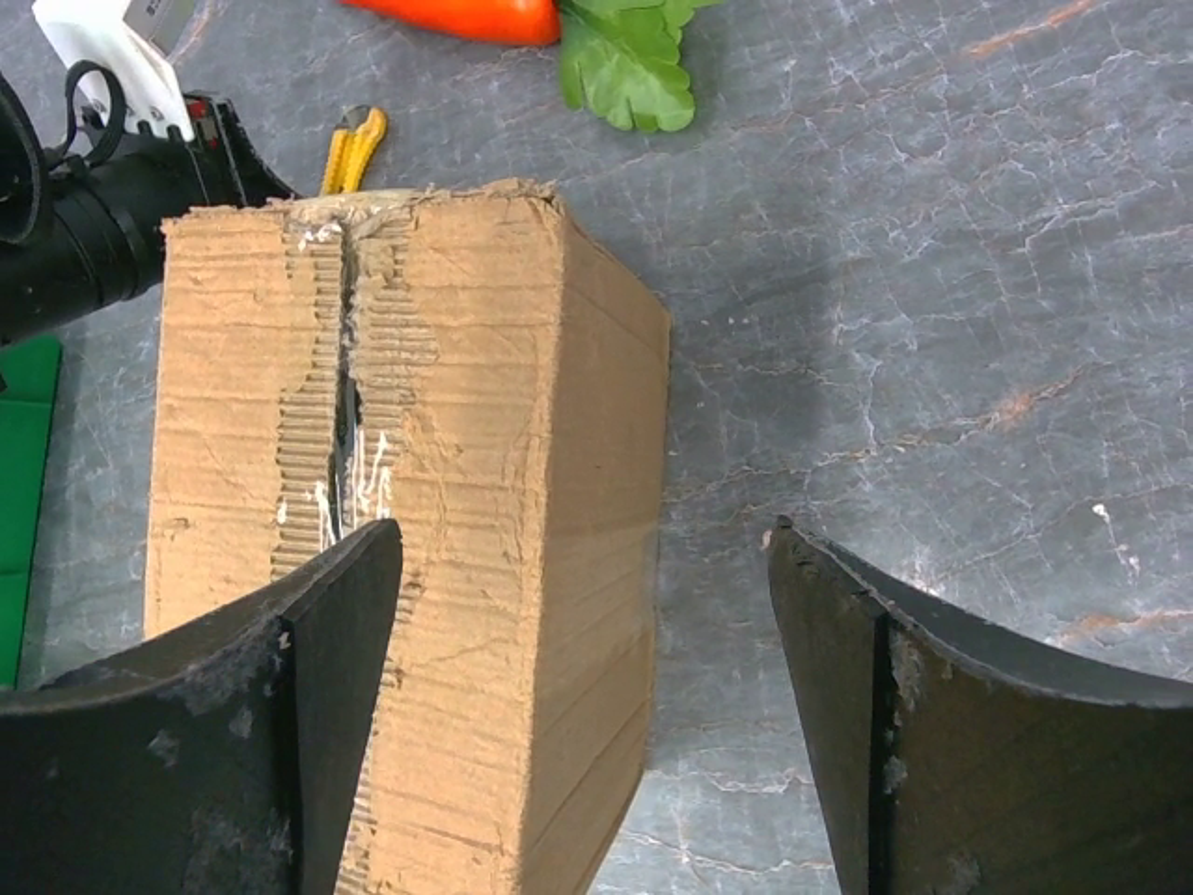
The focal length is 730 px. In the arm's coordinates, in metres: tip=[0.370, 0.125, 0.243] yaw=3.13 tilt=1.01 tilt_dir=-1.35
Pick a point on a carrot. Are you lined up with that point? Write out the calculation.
Carrot: pixel (504, 28)
Going straight down, the gripper lands at: (740, 520)
Gap right in the picture ≈ -0.114 m
Gap up in the picture ≈ 0.265 m
Picture right, in the arm's axes = (cos(yaw), sin(yaw)) = (cos(3.13), sin(3.13)) = (-1.000, 0.012)
Picture up, in the arm's axes = (-sin(yaw), cos(yaw)) = (-0.012, -1.000)
Move = gap right × picture right + gap up × picture up = -0.114 × (-1.000, 0.012) + 0.265 × (-0.012, -1.000) = (0.111, -0.266) m
New position = tip + move = (0.370, 0.125) + (0.111, -0.266) = (0.481, -0.141) m
Length of the move = √(0.111² + (-0.266)²) = 0.288 m
Lined up (within 0.02 m)? 0.288 ≥ 0.02, so no
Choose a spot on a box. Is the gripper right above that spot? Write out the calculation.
Box: pixel (504, 353)
Going straight down, the gripper lands at: (740, 520)
Gap right in the picture ≈ -0.044 m
Gap up in the picture ≈ 0.052 m
Picture right, in the arm's axes = (cos(yaw), sin(yaw)) = (cos(3.13), sin(3.13)) = (-1.000, 0.012)
Picture up, in the arm's axes = (-sin(yaw), cos(yaw)) = (-0.012, -1.000)
Move = gap right × picture right + gap up × picture up = -0.044 × (-1.000, 0.012) + 0.052 × (-0.012, -1.000) = (0.043, -0.053) m
New position = tip + move = (0.370, 0.125) + (0.043, -0.053) = (0.413, 0.072) m
Length of the move = √(0.043² + (-0.053)²) = 0.068 m
Lined up (within 0.02 m)? 0.068 ≥ 0.02, so no
